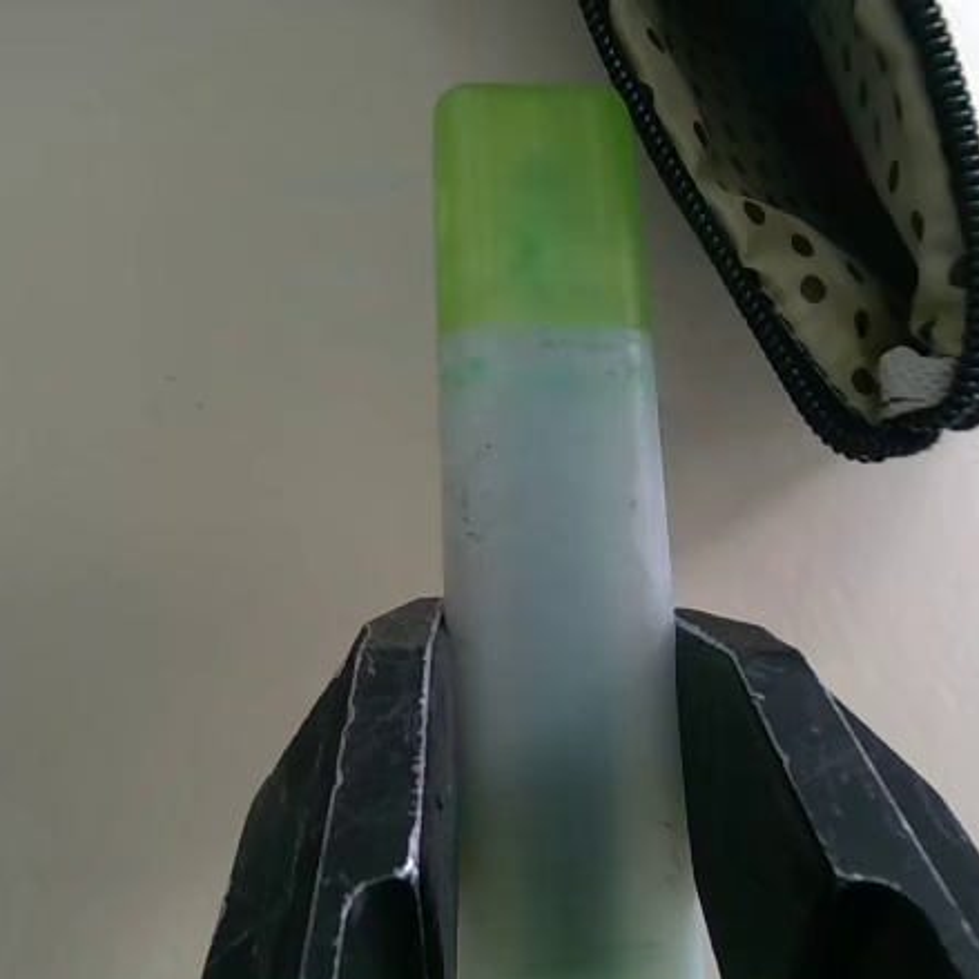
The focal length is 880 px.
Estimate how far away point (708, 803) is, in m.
0.076
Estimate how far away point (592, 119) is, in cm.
9.6
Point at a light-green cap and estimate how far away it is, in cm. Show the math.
Position in the image: (540, 212)
Edge pixels: (436, 211), (639, 204)
Size in the image = √((639 − 436)² + (211 − 204)²) = 203 px
True size ≈ 2.2 cm
Distance = focal length × true size ÷ size in the image = 880 × 2.2 ÷ 203 = 9.5 cm
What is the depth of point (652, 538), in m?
0.089
